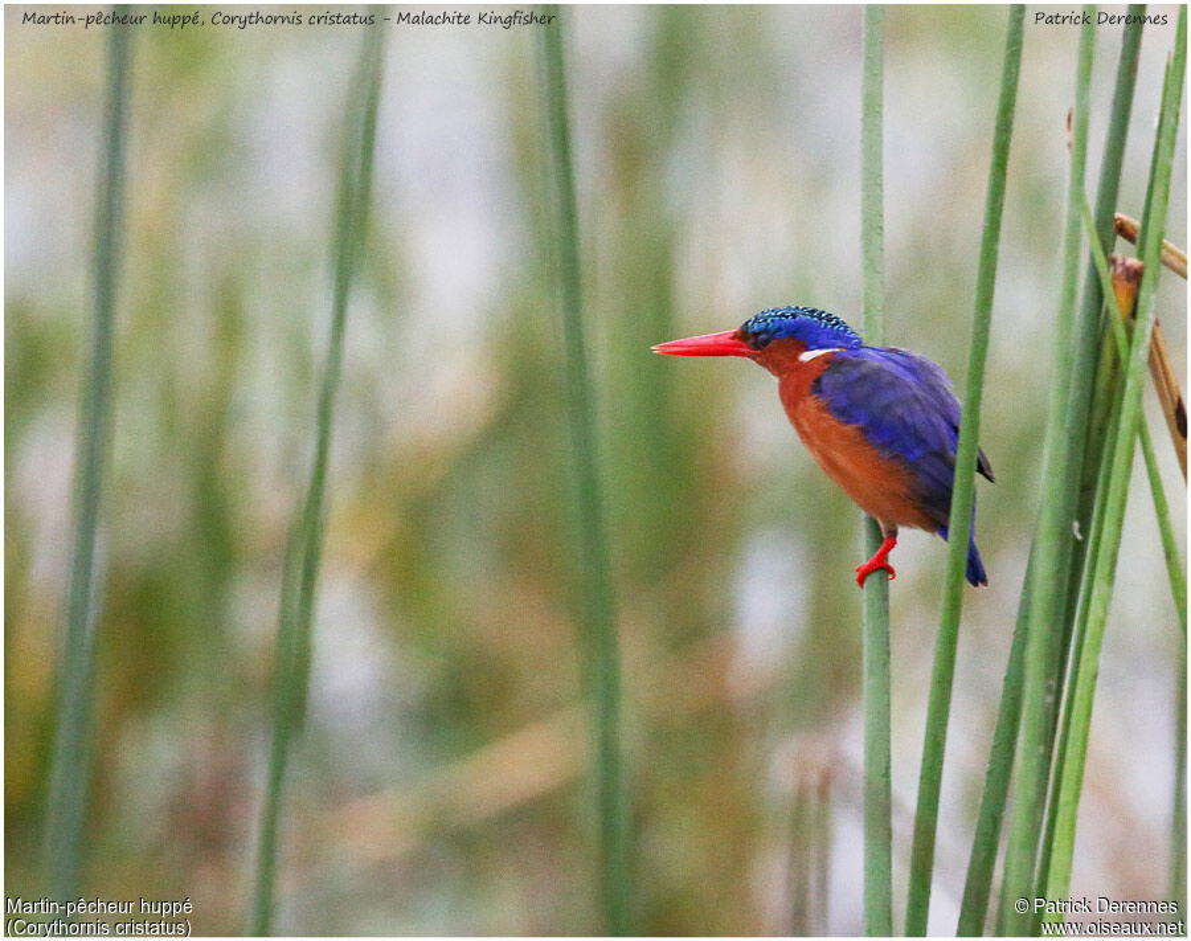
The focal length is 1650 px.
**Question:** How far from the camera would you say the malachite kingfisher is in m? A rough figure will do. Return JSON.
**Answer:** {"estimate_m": 0.52}

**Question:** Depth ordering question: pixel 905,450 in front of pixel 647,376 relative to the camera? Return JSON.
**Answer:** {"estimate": true}

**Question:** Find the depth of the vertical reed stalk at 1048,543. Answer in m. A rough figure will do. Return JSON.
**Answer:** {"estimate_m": 0.43}

